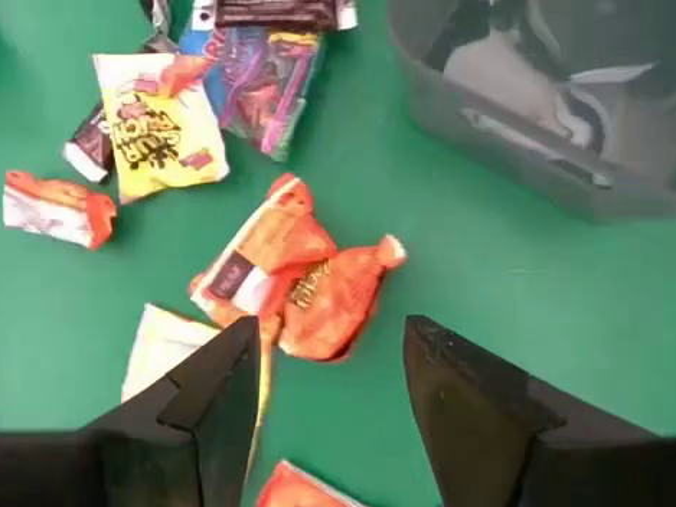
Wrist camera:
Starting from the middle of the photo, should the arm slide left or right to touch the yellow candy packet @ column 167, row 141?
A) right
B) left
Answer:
B
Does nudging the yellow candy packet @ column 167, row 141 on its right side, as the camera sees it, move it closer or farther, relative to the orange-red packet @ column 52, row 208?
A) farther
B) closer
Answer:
B
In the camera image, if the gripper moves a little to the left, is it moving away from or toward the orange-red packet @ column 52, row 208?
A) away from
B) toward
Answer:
B
